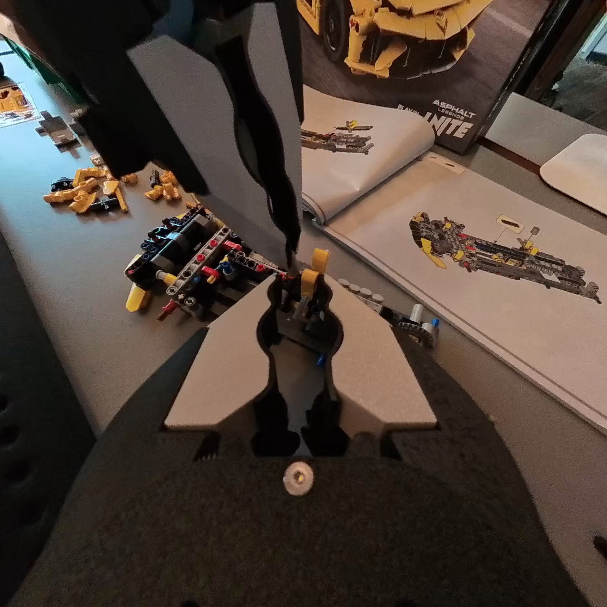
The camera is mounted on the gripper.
What's the range from the camera to the point at (87, 113)? [m] Leave out the unit. Answer: 0.092
What's the range from the camera to the point at (332, 434)? [m] Leave out the unit. Answer: 0.157
What's the range from the camera to the point at (2, 27)? [m] Leave out the unit. Answer: 0.309
What's the range from the camera to the point at (513, 267)? [m] Leave out the unit. Answer: 0.225
What's the range from the camera to the point at (373, 73)? [m] Leave out the unit. Answer: 0.321
What's the range from the camera to the point at (434, 389)? [m] Leave out the unit. Answer: 0.072
